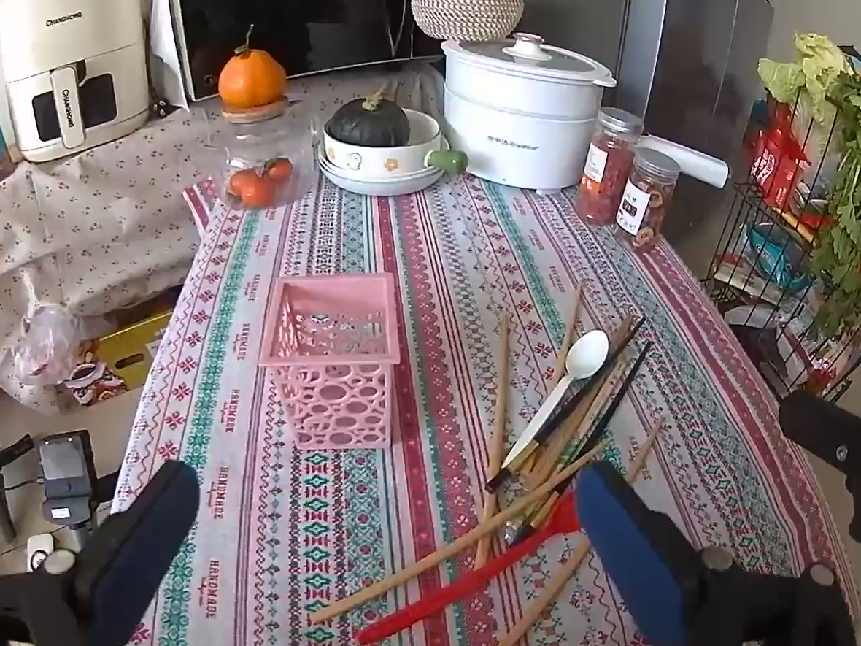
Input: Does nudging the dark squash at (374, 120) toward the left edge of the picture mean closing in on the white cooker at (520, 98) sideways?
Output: no
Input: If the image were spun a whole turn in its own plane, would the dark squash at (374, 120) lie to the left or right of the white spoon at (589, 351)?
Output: left
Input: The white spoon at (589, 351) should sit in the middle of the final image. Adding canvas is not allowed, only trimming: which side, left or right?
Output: left
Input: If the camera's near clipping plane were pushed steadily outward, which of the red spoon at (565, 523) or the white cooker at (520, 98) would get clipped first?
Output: the red spoon
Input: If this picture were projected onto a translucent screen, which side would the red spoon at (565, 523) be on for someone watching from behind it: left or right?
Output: left
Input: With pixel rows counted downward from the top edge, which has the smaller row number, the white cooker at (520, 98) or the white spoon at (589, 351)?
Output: the white cooker
